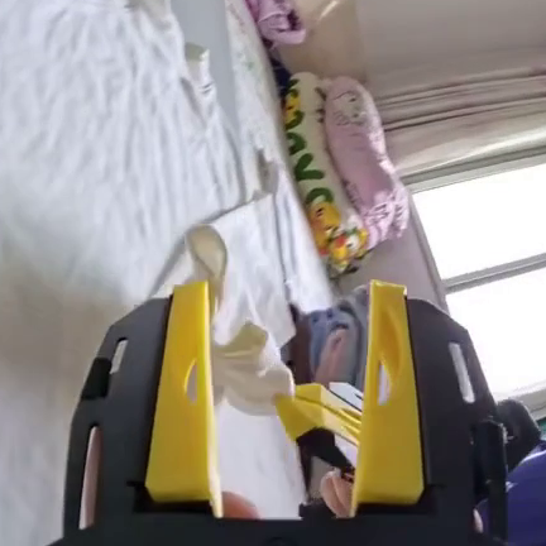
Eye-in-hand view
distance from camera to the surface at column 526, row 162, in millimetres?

2150

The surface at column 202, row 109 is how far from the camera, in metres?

0.456

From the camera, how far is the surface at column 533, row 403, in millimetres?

1366

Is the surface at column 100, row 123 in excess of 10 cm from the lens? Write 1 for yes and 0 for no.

1

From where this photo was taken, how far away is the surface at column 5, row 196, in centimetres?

14.5

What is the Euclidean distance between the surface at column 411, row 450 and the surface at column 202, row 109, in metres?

0.487

